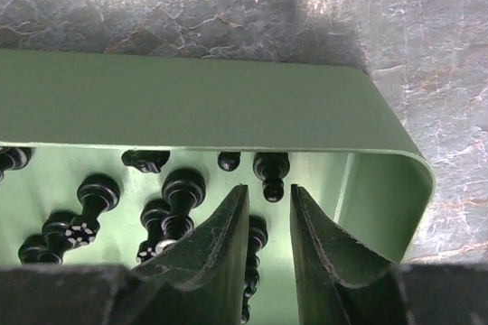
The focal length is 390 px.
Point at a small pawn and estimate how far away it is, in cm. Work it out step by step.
Location: (98, 193)
Edges: (69, 240), (109, 177)
Size in the image = sqrt((109 - 69)^2 + (240 - 177)^2) = 75 px
Real size ≈ 3.0 cm
Depth = focal length * real size / size in the image = 390 * 3.0 / 75 = 15.6 cm
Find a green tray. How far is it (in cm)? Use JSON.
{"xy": [79, 106], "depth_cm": 10.1}
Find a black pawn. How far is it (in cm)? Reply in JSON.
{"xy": [271, 162], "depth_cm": 16.1}
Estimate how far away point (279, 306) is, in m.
0.228
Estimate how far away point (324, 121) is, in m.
0.104
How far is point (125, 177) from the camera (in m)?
0.168
